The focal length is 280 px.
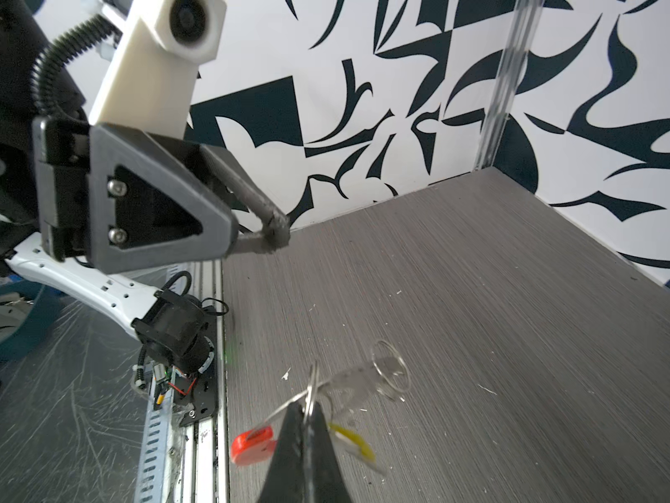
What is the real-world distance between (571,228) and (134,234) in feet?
2.39

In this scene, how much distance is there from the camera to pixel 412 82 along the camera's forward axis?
62.8cm

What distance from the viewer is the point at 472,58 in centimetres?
64.1

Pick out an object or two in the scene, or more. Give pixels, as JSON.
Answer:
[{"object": "keyring", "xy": [359, 377]}]

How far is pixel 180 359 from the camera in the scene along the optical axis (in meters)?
0.40

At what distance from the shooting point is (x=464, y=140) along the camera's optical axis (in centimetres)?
76.9

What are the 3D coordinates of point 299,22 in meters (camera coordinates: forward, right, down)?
(0.488, -0.065, -0.373)

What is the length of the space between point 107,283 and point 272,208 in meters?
0.36

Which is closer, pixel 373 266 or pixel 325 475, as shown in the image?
pixel 325 475

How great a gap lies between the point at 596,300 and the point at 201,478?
2.120 feet

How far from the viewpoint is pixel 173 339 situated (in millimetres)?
360

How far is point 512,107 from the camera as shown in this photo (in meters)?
0.71

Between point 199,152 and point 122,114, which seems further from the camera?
point 199,152

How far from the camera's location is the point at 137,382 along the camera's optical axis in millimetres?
444

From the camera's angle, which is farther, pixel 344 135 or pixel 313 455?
pixel 344 135

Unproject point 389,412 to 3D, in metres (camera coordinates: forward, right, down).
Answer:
(0.406, 0.074, 0.212)

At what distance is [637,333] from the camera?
1.509ft

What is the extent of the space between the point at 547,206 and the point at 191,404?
0.77 m
